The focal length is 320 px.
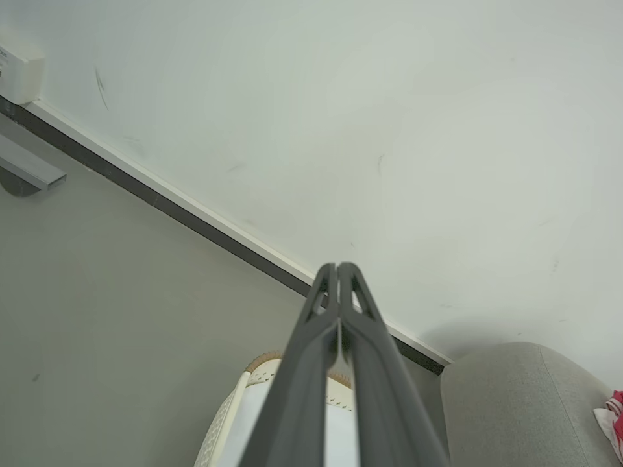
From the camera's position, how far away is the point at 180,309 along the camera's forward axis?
0.58 metres

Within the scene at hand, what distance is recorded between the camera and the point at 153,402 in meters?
0.46

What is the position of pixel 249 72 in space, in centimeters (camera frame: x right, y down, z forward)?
(-10.0, -26.1, 52.7)

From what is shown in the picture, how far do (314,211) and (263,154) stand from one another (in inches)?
5.82

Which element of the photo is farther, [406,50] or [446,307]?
[446,307]

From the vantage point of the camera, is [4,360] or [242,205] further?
[242,205]

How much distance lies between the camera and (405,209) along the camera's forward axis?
2.015ft

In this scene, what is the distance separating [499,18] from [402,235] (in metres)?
0.38

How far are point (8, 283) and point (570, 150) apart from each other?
0.90m

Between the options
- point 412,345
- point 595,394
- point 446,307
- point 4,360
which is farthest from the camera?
point 412,345

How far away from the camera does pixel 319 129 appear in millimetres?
557

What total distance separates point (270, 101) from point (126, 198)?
1.230 feet

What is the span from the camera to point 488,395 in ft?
1.87

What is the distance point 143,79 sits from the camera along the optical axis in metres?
0.56

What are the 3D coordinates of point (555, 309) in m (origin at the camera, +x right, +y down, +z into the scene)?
(0.569, 0.176, 0.686)

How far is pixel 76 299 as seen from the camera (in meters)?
0.50

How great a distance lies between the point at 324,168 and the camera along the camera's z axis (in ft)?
1.95

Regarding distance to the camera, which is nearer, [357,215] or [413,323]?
[357,215]

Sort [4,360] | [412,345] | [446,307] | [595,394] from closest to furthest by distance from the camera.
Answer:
[4,360], [595,394], [446,307], [412,345]

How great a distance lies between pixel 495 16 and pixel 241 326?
0.66 meters

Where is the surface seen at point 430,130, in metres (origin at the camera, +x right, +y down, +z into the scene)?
(0.200, -0.173, 0.526)

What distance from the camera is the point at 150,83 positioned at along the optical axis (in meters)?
0.56

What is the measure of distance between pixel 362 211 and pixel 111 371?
1.628ft
